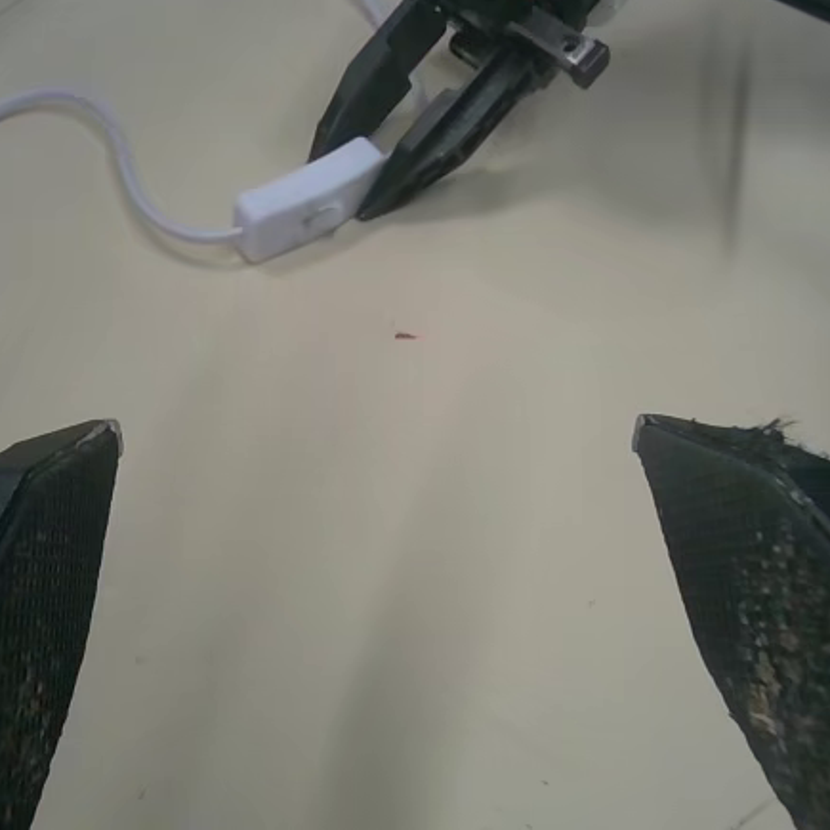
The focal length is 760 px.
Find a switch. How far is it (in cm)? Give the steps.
Pixel: (310, 226)
Edges: (241, 234), (382, 167)
Span in pixels = √((382 - 241)² + (234 - 167)²) = 156 px
True span ≈ 5.5 cm
Depth = focal length · true span / span in pixels = 760 · 5.5 / 156 = 26.8 cm
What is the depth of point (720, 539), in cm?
8.2
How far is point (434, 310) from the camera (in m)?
0.253
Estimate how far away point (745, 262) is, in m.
0.272
